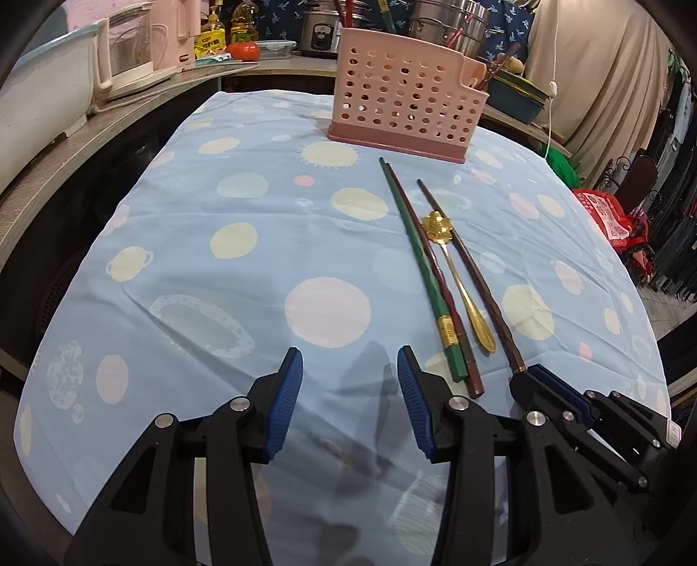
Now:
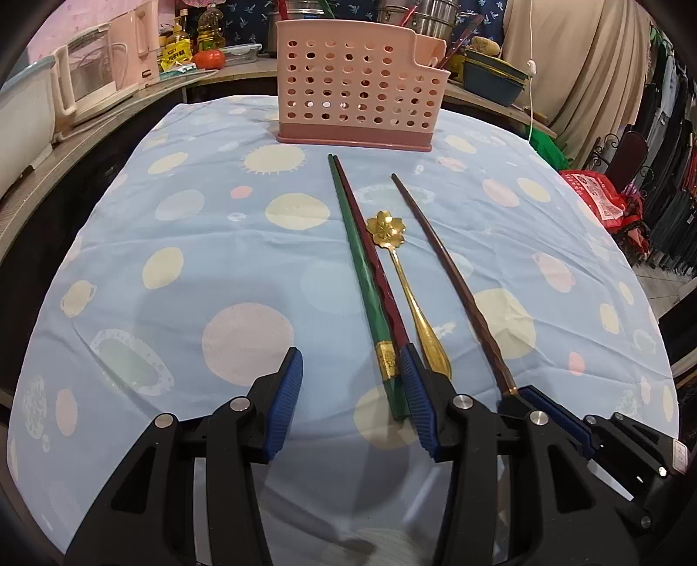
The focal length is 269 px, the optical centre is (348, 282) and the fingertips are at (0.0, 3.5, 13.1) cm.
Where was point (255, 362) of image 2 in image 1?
[337, 329]
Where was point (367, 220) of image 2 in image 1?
[421, 219]
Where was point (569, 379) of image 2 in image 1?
[579, 363]
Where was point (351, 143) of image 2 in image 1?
[396, 149]
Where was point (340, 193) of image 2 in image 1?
[396, 193]
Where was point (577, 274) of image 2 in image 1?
[587, 281]
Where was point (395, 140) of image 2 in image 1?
[436, 150]
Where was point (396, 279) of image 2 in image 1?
[447, 269]
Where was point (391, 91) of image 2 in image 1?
[437, 106]
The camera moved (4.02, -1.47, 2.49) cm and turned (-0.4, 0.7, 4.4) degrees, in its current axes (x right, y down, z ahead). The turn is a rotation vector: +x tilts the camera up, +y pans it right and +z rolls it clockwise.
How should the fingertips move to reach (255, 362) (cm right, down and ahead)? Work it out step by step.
In image 1: (337, 329)
Lens distortion: too large to triangulate
Depth by eye ≈ 12.2 cm
Right of the camera ≈ -4.6 cm
Down from the camera ≈ 3.9 cm
Offset = (right, down, depth) − fingertips = (-4.6, 3.9, 12.2) − (0.0, 3.5, 13.1) = (-4.6, 0.4, -0.9) cm
Is that point where the fingertips would close? maybe
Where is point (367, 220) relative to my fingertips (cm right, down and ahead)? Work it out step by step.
In image 1: (421, 219)
Lens distortion: too large to triangulate
Depth by eye ≈ 18.1 cm
Right of the camera = (x − centre x) × depth ÷ focal length = (367 − 348) × 18.1 ÷ 269 = 1.3 cm
Down from the camera = (y − centre y) × depth ÷ focal length = (220 − 282) × 18.1 ÷ 269 = -4.2 cm
Offset = (right, down, depth) − fingertips = (1.3, -4.2, 18.1) − (0.0, 3.5, 13.1) = (1.3, -7.7, 5.0) cm
Is that point where the fingertips would close? no
